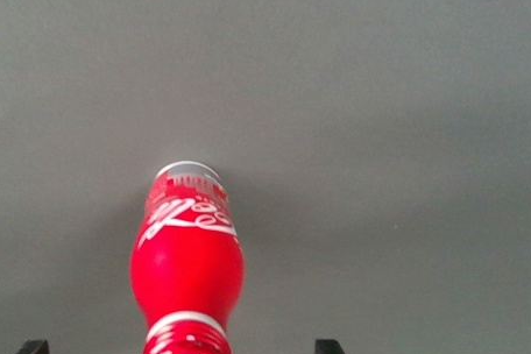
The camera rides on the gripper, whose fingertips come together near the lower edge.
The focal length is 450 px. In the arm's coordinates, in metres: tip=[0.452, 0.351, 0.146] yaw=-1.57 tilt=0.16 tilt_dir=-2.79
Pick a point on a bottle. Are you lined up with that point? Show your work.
Bottle: at (185, 260)
Going straight down, the gripper lands at: (177, 348)
Offset right in the image ≈ 0.004 m
Offset up in the image ≈ 0.019 m
Image right, in the arm's axes = (cos(yaw), sin(yaw)) = (cos(-1.57), sin(-1.57)) = (0.001, -1.000)
Image up, in the arm's axes = (-sin(yaw), cos(yaw)) = (1.000, 0.001)
Move = offset right × image right + offset up × image up = 0.004 × (0.001, -1.000) + 0.019 × (1.000, 0.001) = (0.019, -0.004) m
Target = tip + move = (0.452, 0.351) + (0.019, -0.004) = (0.471, 0.347) m
Distance to move = √(0.019² + (-0.004)²) = 0.019 m
Lined up (within 0.02 m)? 0.019 < 0.02, so yes
